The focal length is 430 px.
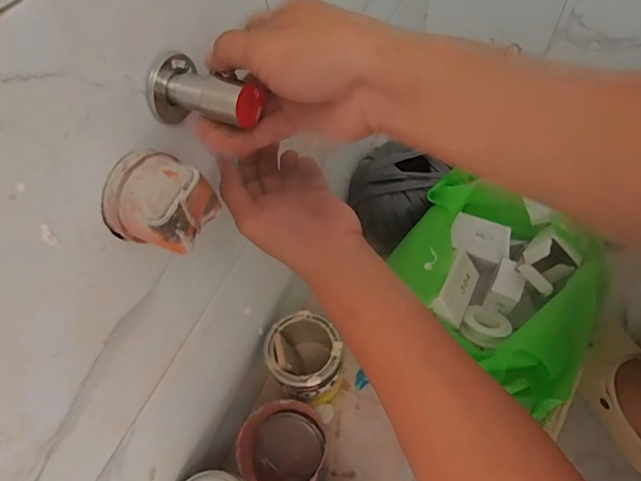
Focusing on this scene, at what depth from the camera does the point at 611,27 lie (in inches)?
31.42

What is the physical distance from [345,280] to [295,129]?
117mm

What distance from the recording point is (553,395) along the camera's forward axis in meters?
0.50

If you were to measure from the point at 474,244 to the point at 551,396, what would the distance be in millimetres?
231

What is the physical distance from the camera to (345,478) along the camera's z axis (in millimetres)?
597

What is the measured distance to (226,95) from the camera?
0.882ft

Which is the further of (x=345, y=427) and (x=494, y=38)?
(x=494, y=38)

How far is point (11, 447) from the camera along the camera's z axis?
10.32 inches

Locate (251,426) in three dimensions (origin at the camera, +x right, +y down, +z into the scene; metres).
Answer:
(-0.088, 0.237, 0.544)

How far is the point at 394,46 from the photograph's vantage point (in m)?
0.23

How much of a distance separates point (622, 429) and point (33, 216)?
723mm

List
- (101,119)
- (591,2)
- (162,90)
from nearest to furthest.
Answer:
(101,119)
(162,90)
(591,2)

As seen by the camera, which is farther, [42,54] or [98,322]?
[98,322]

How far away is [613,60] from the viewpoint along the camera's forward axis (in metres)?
0.83

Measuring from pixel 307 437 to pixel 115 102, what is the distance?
0.47 m

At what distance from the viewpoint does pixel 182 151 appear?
0.32 meters

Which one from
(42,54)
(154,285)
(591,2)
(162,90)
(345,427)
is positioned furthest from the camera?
(591,2)

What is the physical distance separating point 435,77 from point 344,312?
0.574 ft

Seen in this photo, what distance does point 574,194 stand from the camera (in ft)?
0.76

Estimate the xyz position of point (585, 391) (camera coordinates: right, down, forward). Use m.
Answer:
(0.389, 0.221, 0.628)

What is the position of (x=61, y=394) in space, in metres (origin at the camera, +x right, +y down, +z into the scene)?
(-0.174, 0.103, 0.288)

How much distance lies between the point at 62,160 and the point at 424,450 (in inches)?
10.86

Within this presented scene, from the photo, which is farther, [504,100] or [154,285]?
[154,285]
